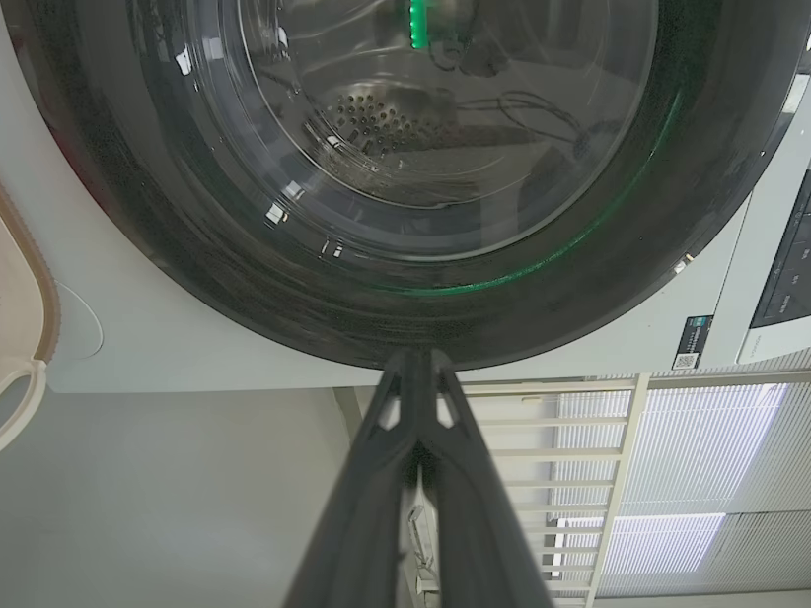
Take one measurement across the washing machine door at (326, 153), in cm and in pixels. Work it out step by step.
True size ≈ 45.1 cm
Opposite edges: (64, 153), (772, 153)
Size in pixels = 772 - 64 = 708 px
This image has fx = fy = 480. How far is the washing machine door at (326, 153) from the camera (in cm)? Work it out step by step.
Depth = focal length · true size / size in pixels = 480 · 45.1 / 708 = 30.6 cm
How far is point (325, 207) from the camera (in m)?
0.377
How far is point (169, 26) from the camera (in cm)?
28.7
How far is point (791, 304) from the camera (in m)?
0.421
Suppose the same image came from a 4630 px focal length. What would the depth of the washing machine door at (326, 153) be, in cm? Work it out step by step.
Depth = focal length · true size / size in pixels = 4630 · 45.1 / 708 = 294.9 cm
